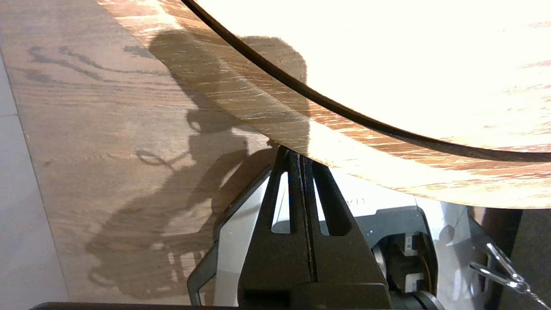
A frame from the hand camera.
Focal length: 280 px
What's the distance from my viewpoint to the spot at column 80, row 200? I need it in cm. It's about 75.4 cm away.
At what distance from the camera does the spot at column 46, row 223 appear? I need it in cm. 76.9 cm, roughly.
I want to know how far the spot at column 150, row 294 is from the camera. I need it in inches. Depth: 32.1 in.
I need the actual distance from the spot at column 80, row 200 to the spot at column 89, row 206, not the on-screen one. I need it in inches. Around 1.1 in.
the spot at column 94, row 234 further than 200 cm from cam no
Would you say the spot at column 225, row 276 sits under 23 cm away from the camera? no
